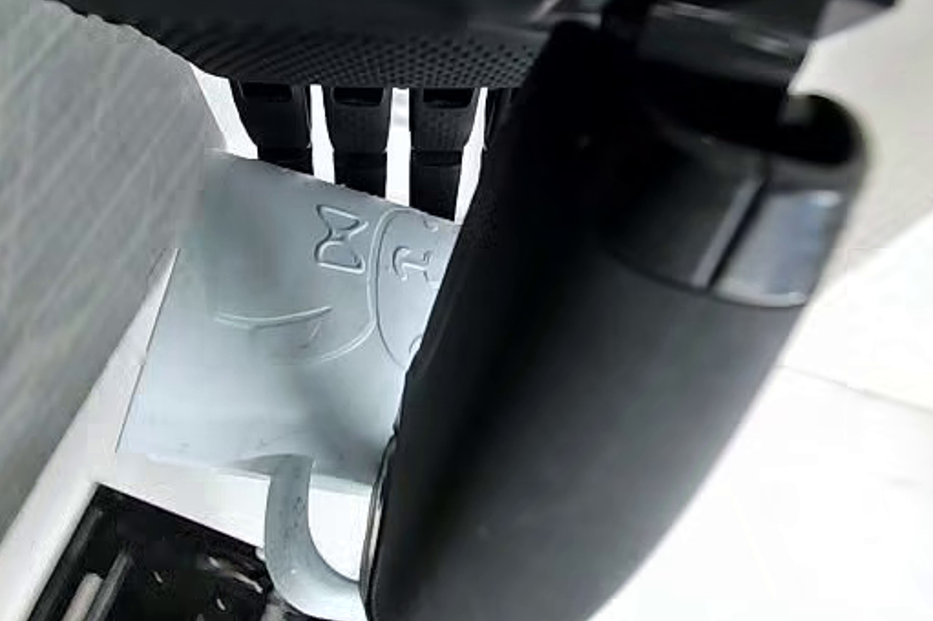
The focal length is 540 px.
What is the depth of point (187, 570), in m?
1.019
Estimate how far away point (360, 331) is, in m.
0.112
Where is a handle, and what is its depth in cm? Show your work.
Location: (293, 537)
Edges: (272, 473), (329, 619)
Size in the image = √((329 − 272)² + (619 − 473)²) = 157 px
Actual size ≈ 2.7 cm
Distance = focal length × actual size / size in the image = 540 × 2.7 / 157 = 9.3 cm
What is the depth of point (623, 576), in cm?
5.7
